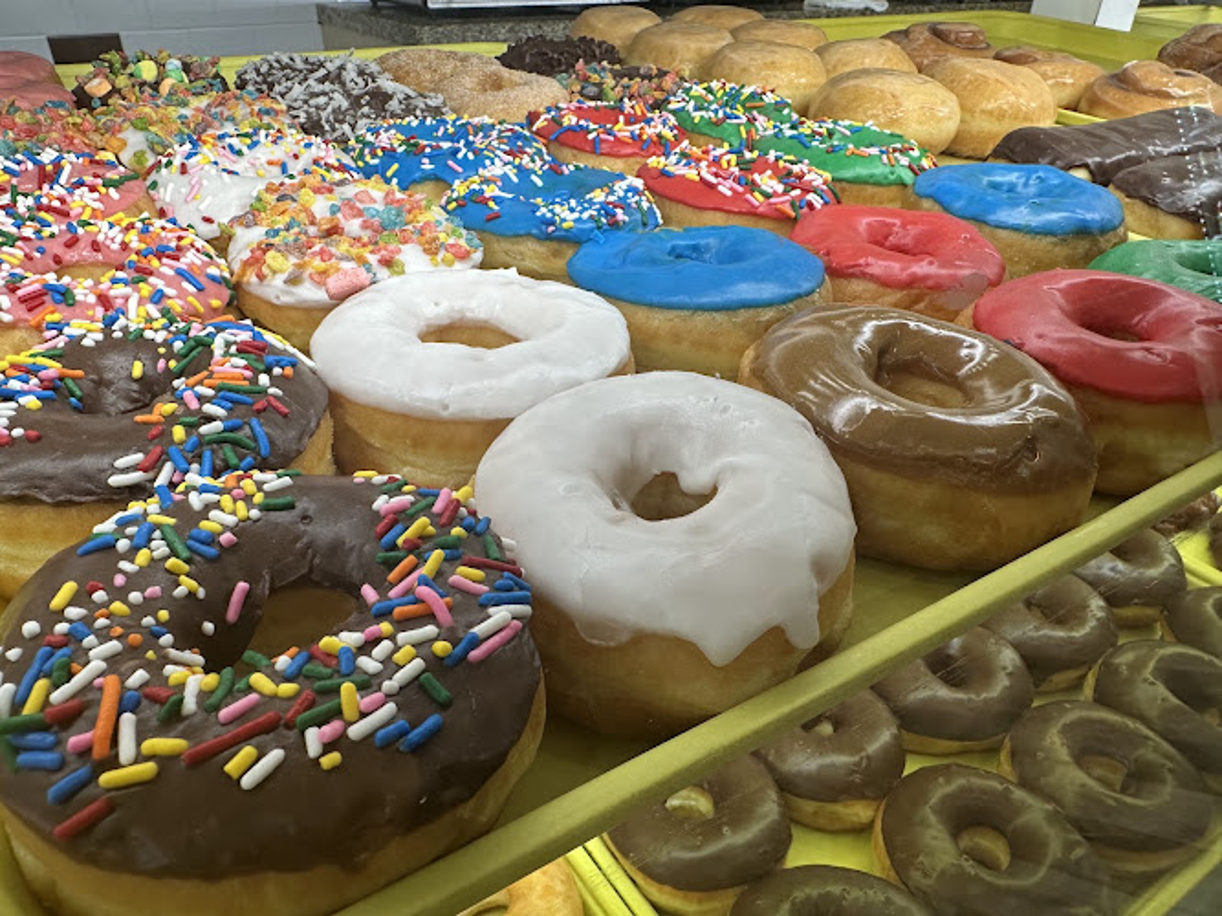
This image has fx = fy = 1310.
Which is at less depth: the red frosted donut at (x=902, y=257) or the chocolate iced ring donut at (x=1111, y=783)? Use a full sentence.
Of the chocolate iced ring donut at (x=1111, y=783) and the red frosted donut at (x=902, y=257), the one nearer the lens is the chocolate iced ring donut.
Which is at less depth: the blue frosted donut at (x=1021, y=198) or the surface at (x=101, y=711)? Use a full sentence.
Of the surface at (x=101, y=711) and the blue frosted donut at (x=1021, y=198), the one nearer the lens is the surface at (x=101, y=711).
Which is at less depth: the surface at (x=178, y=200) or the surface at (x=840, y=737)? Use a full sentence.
Of the surface at (x=840, y=737) and the surface at (x=178, y=200), the one nearer the lens is the surface at (x=840, y=737).
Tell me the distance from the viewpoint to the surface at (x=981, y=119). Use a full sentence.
The z-distance from the camera to the surface at (x=981, y=119) is 77.8 cm.
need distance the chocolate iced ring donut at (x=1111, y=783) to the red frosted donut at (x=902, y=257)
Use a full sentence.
The distance separating the chocolate iced ring donut at (x=1111, y=783) and the red frosted donut at (x=902, y=257) is roughly 21.7 cm.
